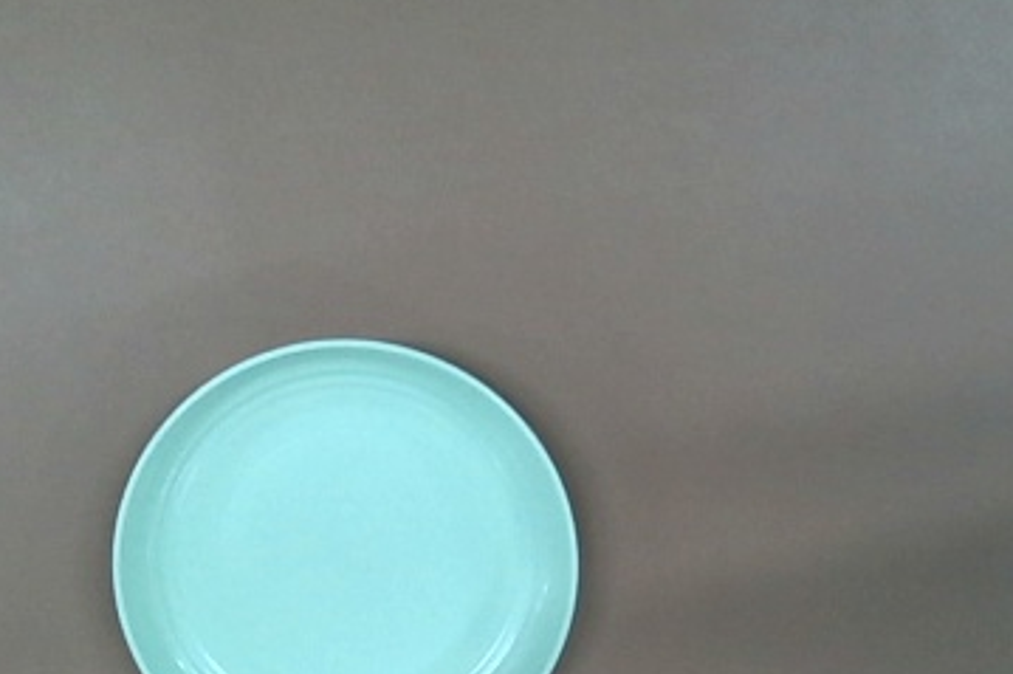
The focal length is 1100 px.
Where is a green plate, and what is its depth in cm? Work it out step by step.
Pixel: (342, 562)
Opposite edges: (111, 566), (579, 566)
Size in the image = 579 - 111 = 468 px
True size ≈ 19.9 cm
Depth = focal length * true size / size in the image = 1100 * 19.9 / 468 = 46.8 cm
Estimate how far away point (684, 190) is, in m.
0.465
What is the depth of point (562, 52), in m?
0.454
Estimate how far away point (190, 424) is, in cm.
46.0
